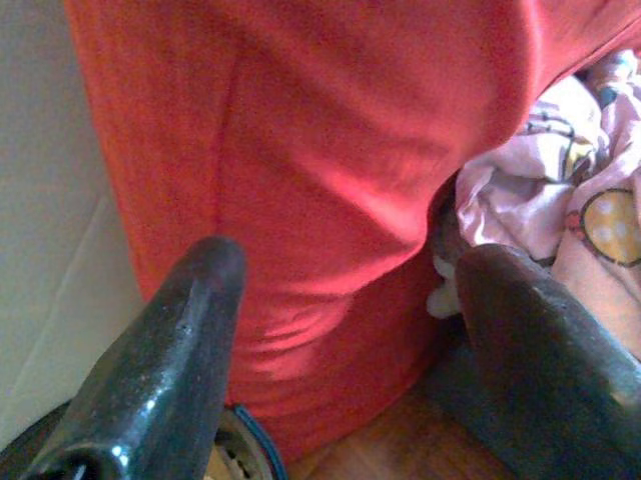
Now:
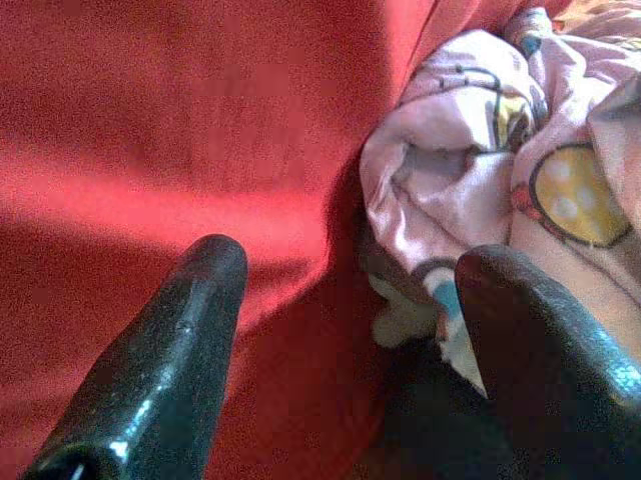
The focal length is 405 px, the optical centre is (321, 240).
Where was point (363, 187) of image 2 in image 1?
[456, 195]
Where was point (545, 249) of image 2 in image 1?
[581, 260]
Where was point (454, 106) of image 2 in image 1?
[535, 146]
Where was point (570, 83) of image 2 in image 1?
[631, 137]
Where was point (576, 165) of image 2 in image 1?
[618, 205]
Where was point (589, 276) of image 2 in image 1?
[610, 283]
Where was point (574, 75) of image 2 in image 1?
[635, 130]
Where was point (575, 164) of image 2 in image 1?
[617, 204]
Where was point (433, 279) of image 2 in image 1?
hidden
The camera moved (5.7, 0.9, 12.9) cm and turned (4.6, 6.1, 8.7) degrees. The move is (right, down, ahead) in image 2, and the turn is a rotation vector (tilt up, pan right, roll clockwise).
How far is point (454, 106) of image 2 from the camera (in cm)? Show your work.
Match in image 1: (535, 146)
Lens distortion: small
With the camera's turn undone = (535, 146) rotated by (-4.6, -6.1, -8.7) degrees = (467, 157)
Shift in y = 157 − 106 = 51 px
Pixels from centre = 157 − 240 = -83 px
Depth = (focal length × move down − pixels from centre × move ahead) / shift = (405 × 0.9 − (-83) × 12.9) / 51 = (364.5 − (-1070.7)) / 51 = 1435.2 / 51 = 28.1 cm
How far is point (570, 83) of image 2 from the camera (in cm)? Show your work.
Match in image 1: (631, 137)
Lens distortion: small
With the camera's turn undone = (631, 137) rotated by (-4.6, -6.1, -8.7) degrees = (548, 138)
Shift in y = 138 − 83 = 55 px
Pixels from centre = 138 − 240 = -102 px
Depth = (focal length × move down − pixels from centre × move ahead) / shift = (405 × 0.9 − (-102) × 12.9) / 55 = (364.5 − (-1315.8)) / 55 = 1680.3 / 55 = 30.6 cm
